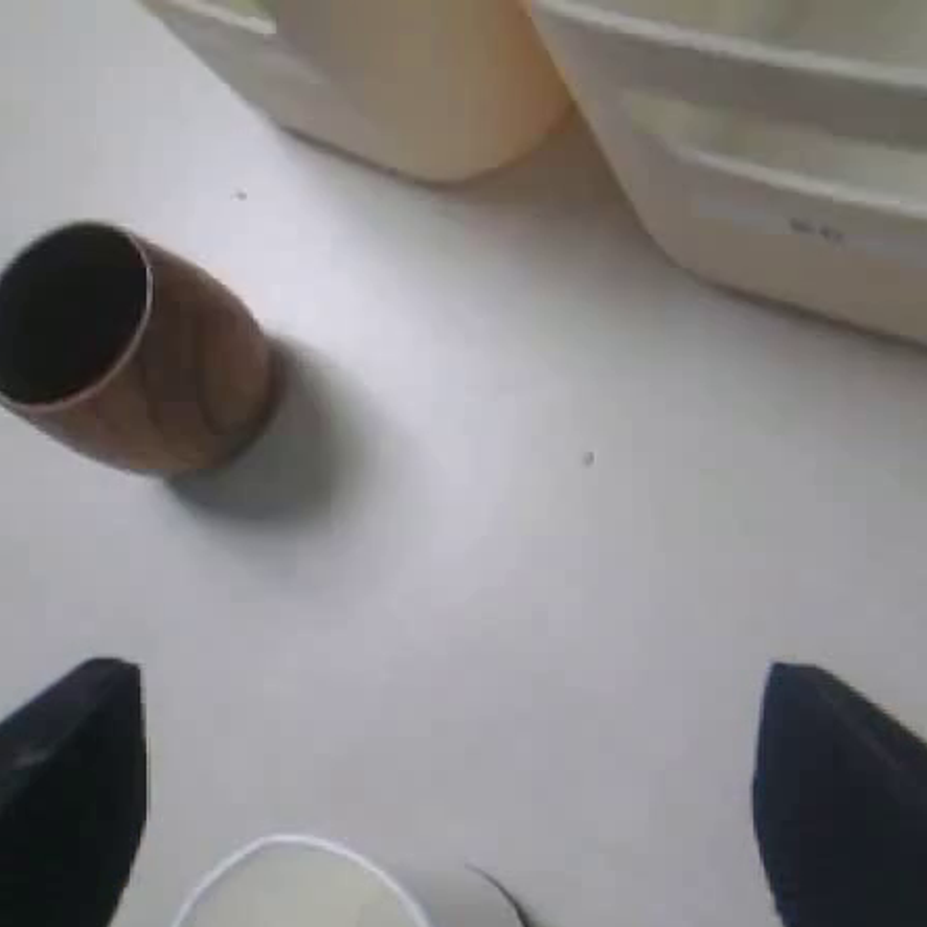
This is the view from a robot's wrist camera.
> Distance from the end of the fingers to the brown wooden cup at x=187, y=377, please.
My estimate: 22.1cm.
